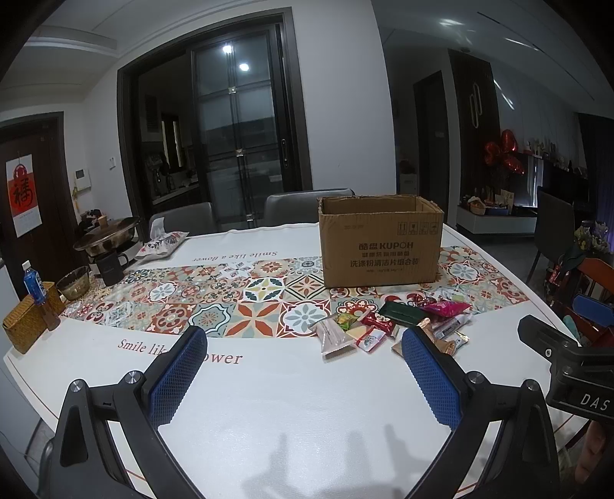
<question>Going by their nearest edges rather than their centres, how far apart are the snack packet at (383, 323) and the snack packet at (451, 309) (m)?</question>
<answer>0.054 metres</answer>
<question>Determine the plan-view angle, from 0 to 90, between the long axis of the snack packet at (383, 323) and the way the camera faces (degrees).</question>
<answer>43°</answer>
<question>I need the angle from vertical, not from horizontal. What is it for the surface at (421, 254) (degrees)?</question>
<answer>1°</answer>
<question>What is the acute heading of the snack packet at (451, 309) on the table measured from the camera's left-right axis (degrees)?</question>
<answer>17°</answer>
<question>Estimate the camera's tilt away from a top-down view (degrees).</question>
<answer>66°</answer>
